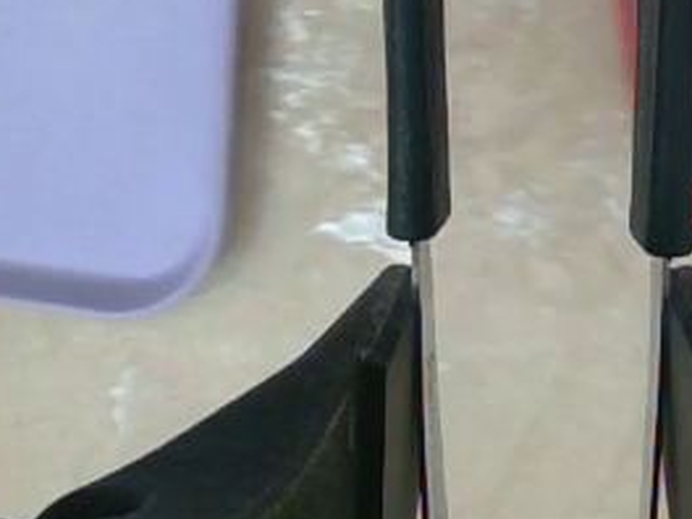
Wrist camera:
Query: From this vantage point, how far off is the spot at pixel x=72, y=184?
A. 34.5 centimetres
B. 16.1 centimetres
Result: A
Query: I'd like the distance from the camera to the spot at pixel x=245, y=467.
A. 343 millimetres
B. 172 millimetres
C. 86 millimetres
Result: C
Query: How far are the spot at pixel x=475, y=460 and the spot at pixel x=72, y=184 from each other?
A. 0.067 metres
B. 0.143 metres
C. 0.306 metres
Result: B
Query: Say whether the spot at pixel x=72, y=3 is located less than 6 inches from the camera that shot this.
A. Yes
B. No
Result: B
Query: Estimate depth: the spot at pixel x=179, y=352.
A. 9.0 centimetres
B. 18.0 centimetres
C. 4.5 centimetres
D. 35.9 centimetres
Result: D
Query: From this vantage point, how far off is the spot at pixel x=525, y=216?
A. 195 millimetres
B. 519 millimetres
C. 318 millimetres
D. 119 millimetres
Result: C
